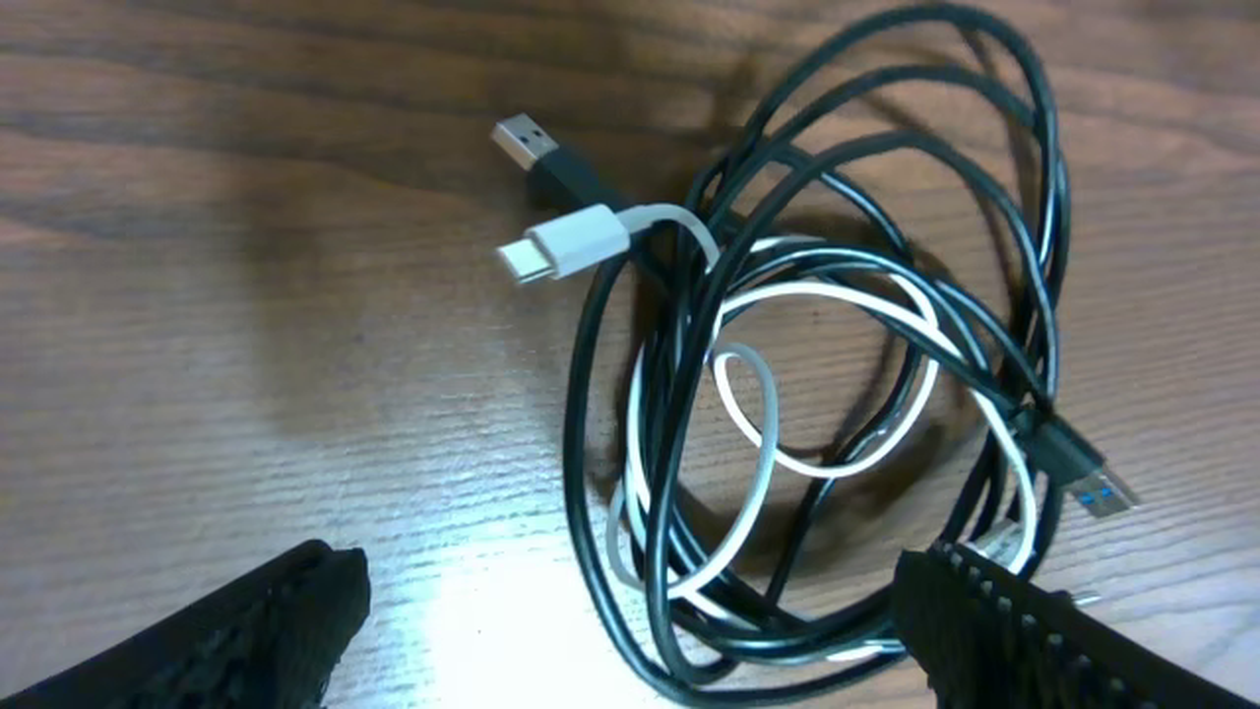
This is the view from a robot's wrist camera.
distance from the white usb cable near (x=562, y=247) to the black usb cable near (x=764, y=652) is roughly 114 mm
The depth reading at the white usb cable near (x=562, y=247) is 109 mm.
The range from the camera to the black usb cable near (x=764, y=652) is 158 mm.
